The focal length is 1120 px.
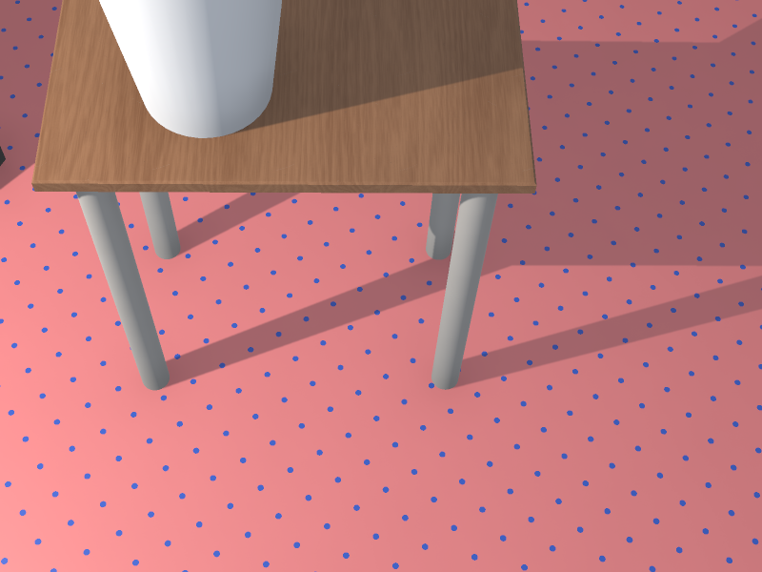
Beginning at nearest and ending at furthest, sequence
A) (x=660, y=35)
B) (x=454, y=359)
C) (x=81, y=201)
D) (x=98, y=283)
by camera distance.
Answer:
(x=81, y=201), (x=454, y=359), (x=98, y=283), (x=660, y=35)

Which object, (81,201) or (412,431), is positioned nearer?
(81,201)

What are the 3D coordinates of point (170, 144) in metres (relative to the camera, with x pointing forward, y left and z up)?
(0.488, 0.092, 0.061)

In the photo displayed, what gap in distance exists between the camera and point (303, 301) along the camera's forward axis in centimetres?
69.9

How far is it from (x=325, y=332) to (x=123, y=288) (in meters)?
0.16

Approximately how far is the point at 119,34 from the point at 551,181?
0.38m

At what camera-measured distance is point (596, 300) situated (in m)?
0.71

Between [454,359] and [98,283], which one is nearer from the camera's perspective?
[454,359]

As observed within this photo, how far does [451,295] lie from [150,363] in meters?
0.18

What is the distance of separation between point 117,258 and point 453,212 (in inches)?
8.63

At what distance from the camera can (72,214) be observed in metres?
0.73

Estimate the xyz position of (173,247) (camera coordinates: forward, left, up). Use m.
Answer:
(0.703, 0.129, 0.024)

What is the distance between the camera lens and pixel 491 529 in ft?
2.06

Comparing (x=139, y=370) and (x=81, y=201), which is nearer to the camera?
(x=81, y=201)

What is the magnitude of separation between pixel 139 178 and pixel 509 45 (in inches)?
7.13

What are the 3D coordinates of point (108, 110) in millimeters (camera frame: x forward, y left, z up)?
(497, 121, 78)

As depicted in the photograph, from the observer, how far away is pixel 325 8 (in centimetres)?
53.1

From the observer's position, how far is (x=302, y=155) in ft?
1.60

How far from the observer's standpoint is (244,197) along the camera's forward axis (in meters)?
0.74

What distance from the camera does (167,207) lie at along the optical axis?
2.189ft

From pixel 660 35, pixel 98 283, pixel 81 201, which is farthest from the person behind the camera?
pixel 660 35

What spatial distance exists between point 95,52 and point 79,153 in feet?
0.19

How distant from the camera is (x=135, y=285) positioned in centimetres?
56.6
